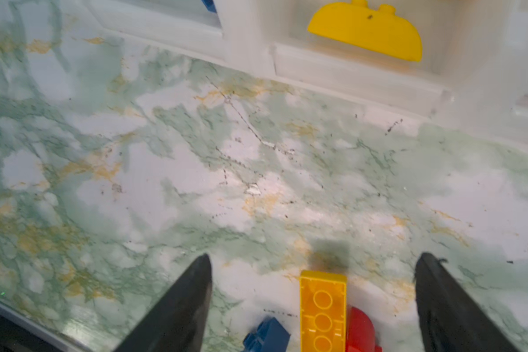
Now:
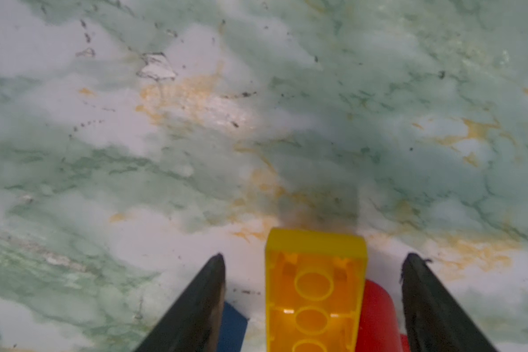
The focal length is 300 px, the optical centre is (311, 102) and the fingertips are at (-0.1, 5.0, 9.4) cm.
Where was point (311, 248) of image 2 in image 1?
[321, 279]
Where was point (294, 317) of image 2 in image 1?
[313, 320]
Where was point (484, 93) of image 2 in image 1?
[399, 203]
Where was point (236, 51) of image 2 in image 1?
[287, 183]
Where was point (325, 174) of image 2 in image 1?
[329, 243]
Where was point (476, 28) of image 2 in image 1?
[390, 174]
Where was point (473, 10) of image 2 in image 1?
[387, 167]
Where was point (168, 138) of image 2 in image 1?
[254, 222]
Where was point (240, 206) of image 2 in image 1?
[287, 259]
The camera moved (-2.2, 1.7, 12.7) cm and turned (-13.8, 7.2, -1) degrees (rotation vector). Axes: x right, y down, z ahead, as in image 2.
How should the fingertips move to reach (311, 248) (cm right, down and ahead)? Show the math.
Match in image 1: (321, 279)
Lens distortion: small, but non-square pixels can throw off triangulation
Depth by eye: about 9.3 cm
Right of the camera: about 0.0 cm
Down from the camera: about 4.3 cm
From the fingertips = (right, down, depth) - fingertips = (0.0, 4.3, 9.3) - (-0.1, 5.0, 9.4) = (0.1, -0.7, -0.1) cm
Is that point where the fingertips would close? yes
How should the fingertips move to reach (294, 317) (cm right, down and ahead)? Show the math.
Match in image 1: (313, 320)
Lens distortion: small, but non-square pixels can throw off triangulation
Depth by eye: about 10.3 cm
Right of the camera: about -0.6 cm
Down from the camera: about 7.0 cm
From the fingertips = (right, down, depth) - fingertips = (-0.6, 7.0, 10.3) - (-0.1, 5.0, 9.4) = (-0.5, 2.0, 0.9) cm
Is that point where the fingertips would close? no
